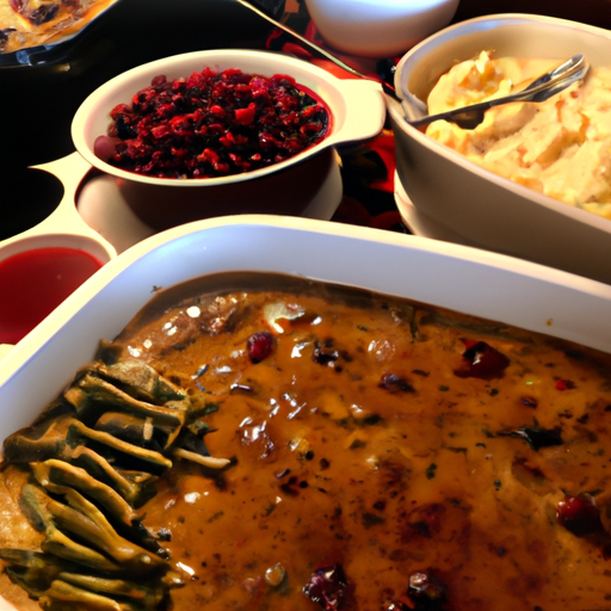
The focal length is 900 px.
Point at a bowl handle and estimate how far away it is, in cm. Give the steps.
Pixel: (360, 111)
Endpoints: (350, 141), (370, 80)
Apparent size = sqrt((370 - 350)^2 + (141 - 80)^2) = 64 px
Physical size: about 3.7 cm
Depth = focal length * physical size / apparent size = 900 * 3.7 / 64 = 52.0 cm
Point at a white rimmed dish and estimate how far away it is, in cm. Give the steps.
Pixel: (332, 90)
Endpoints: (74, 116), (382, 97)
Apparent size = sqrt((382 - 74)^2 + (116 - 97)^2) = 309 px
Physical size: about 18.7 cm
Depth = focal length * physical size / apparent size = 900 * 18.7 / 309 = 54.5 cm
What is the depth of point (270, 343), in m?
0.456
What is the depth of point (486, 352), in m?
0.448
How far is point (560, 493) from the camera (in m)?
0.416
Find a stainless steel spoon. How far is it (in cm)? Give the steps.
Pixel: (524, 94)
Endpoints: (414, 125), (588, 66)
Apparent size = sqrt((588 - 414)^2 + (125 - 66)^2) = 184 px
Physical size: about 11.1 cm
Depth = focal length * physical size / apparent size = 900 * 11.1 / 184 = 54.3 cm
